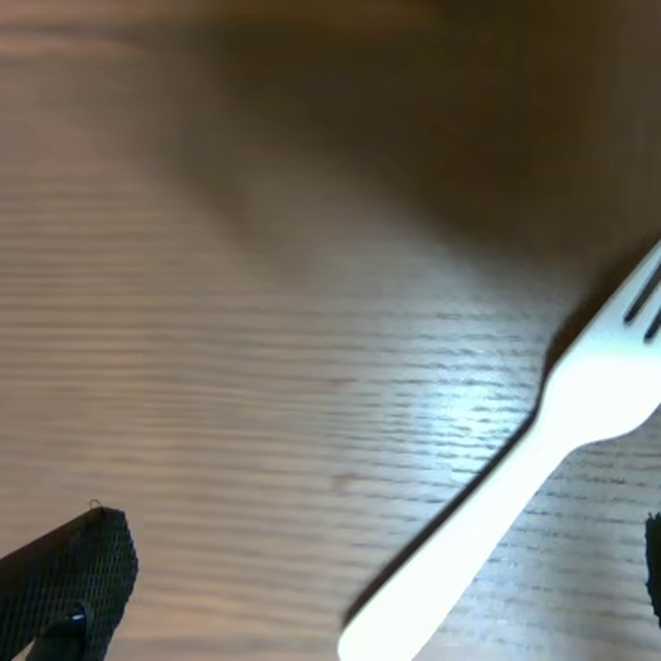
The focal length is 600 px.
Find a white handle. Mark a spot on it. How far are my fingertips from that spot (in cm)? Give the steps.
Where the fingertips would meet: at (376, 542), depth ≈ 9.5 cm
White handle: at (388, 632), depth ≈ 18.8 cm
Ahead = object depth − fingertip depth = 18.8 − 9.5 = 9.3 cm
Right of the fingertips ≈ 0.3 cm
Down from the fingertips ≈ 6.2 cm
Total distance = √(ahead² + right² + down²) = √(9.3² + 0.3² + 6.2²) = 11.2 cm
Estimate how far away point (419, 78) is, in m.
0.139
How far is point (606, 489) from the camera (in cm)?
16.2
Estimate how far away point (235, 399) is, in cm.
17.2
